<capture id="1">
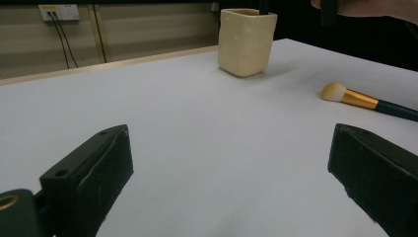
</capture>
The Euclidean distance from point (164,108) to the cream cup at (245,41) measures 18.1 centimeters.
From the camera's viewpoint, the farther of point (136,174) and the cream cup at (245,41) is the cream cup at (245,41).
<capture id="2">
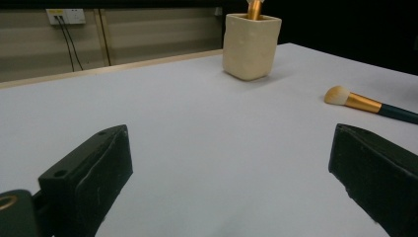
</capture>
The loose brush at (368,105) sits 32.9 centimeters from the camera.
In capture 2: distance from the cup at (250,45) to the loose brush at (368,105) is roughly 20.8 centimeters
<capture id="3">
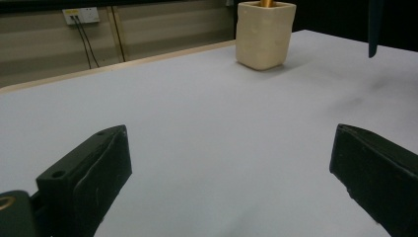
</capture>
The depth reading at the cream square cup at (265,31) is 35.9 centimeters.
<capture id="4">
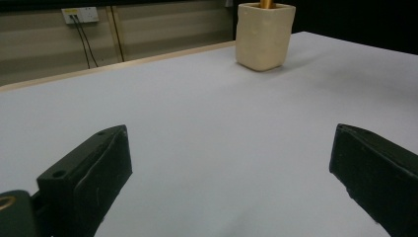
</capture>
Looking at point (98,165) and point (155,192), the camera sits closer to point (98,165).
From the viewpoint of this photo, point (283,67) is 43.0 centimeters away.
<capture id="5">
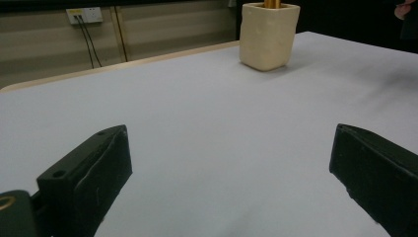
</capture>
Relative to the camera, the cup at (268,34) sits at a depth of 36.3 centimeters.
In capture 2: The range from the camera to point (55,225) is 5.9 centimeters.
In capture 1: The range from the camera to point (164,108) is 30.3 centimeters.
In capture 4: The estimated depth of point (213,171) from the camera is 20.5 centimeters.
